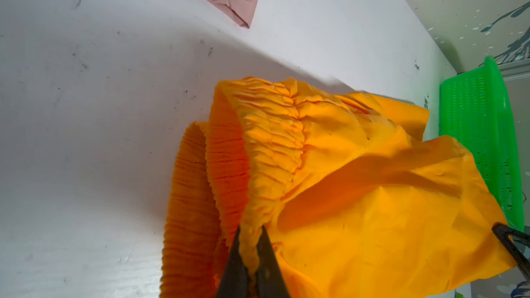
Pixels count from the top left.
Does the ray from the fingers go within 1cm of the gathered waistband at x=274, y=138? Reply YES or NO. NO
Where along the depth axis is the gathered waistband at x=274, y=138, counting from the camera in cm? 11.5cm from the camera.
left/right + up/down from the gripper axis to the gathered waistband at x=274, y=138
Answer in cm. Shift 1.6cm right and 2.8cm up.
